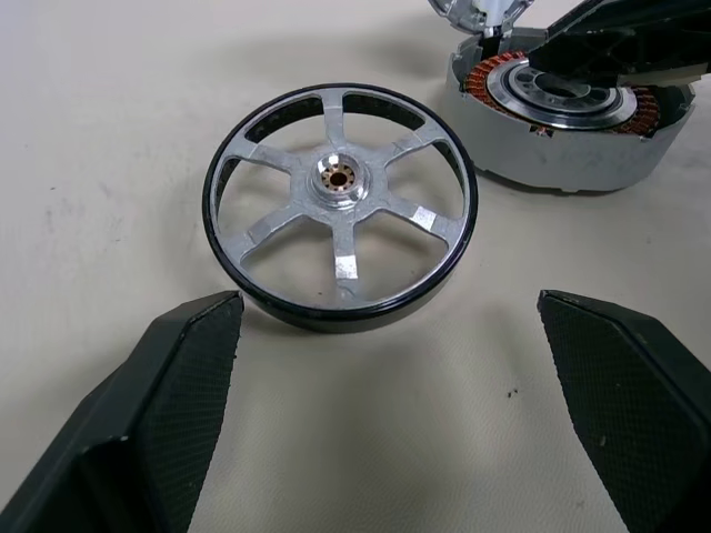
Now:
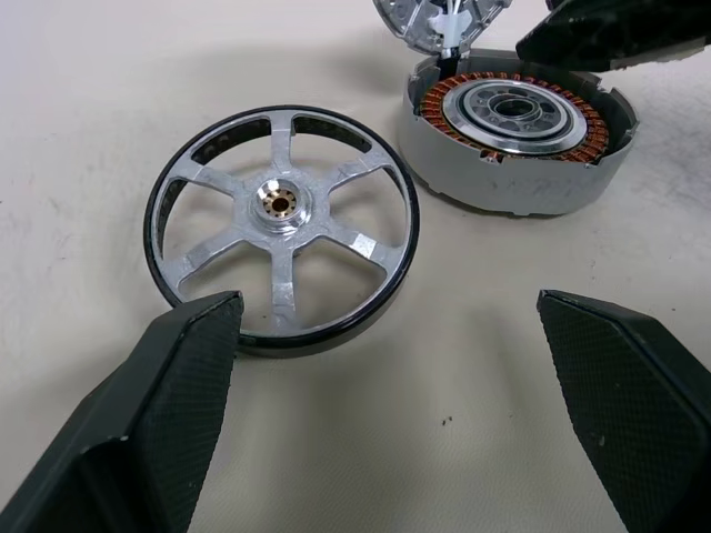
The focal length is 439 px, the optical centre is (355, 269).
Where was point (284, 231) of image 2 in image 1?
[344, 205]
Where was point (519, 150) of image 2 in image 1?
[567, 125]
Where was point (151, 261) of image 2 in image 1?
[212, 237]
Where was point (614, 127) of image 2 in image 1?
[666, 101]
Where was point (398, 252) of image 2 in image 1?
[458, 224]
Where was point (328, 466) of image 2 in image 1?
[398, 438]
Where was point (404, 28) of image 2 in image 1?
[448, 6]
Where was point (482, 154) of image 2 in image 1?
[532, 129]
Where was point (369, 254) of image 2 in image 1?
[429, 227]
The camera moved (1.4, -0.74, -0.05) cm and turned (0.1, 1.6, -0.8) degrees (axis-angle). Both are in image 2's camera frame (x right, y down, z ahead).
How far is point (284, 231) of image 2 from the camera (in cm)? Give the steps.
Same point in image 1: (344, 205)
Lens distortion: small
Without the rotation = (344, 205) rotated by (-0.1, -1.6, 0.8) degrees = (333, 205)
Disparity in x = 333 − 284 = 49 px
Pixels from centre = 333 − 355 = -22 px
Depth = (focal length × move right − pixels from centre × move ahead) / disparity = (439 × 1.4 − (-22) × (-0.05)) / 49 = (614.6 − 1.1) / 49 = 613.5 / 49 = 12.5 cm
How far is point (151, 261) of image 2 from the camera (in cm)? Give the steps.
Same point in image 1: (212, 237)
Lens distortion: small
Without the rotation = (212, 237) rotated by (-0.1, -1.6, 0.8) degrees = (199, 235)
Disparity in x = 199 − 151 = 48 px
Pixels from centre = 199 − 355 = -156 px
Depth = (focal length × move right − pixels from centre × move ahead) / disparity = (439 × 1.4 − (-156) × (-0.05)) / 48 = (614.6 − 7.8) / 48 = 606.8 / 48 = 12.6 cm
